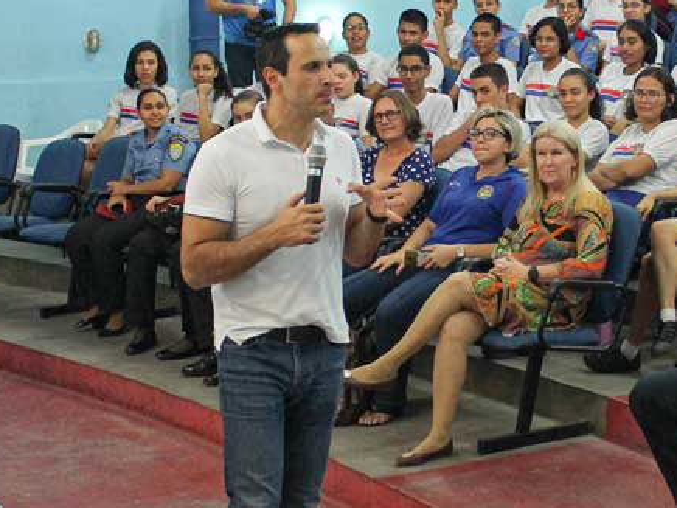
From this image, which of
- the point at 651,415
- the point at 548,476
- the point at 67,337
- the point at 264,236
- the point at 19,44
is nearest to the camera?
the point at 264,236

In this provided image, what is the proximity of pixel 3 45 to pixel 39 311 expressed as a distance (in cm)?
263

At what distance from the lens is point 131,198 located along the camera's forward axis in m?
7.13

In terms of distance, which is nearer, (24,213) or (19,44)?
(24,213)

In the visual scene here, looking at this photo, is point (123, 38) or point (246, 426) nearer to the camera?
point (246, 426)

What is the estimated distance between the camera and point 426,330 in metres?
4.88

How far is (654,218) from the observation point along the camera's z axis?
5.64 metres

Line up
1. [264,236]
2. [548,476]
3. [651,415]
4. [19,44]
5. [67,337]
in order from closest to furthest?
[264,236] → [651,415] → [548,476] → [67,337] → [19,44]

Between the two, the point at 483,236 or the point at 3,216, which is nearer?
the point at 483,236

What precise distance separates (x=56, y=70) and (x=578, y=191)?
5.52m

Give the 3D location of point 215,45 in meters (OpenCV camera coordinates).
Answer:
(-0.78, -1.34, 9.93)

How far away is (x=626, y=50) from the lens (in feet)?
22.1

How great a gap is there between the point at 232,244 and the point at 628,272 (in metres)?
2.10

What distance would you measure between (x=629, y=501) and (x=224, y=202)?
6.08 ft

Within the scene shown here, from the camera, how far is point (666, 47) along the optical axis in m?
8.79

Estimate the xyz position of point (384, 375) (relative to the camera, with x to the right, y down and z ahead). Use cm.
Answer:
(15, 40, 501)

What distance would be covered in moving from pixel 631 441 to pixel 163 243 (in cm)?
263

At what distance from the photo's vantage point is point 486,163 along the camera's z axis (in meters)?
5.31

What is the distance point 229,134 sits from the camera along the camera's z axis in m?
3.10

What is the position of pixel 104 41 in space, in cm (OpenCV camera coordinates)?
(-146, -134, 985)

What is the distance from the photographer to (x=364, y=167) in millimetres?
6012

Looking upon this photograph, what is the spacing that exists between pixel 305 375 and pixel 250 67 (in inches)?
259

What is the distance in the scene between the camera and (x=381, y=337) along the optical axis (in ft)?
17.0
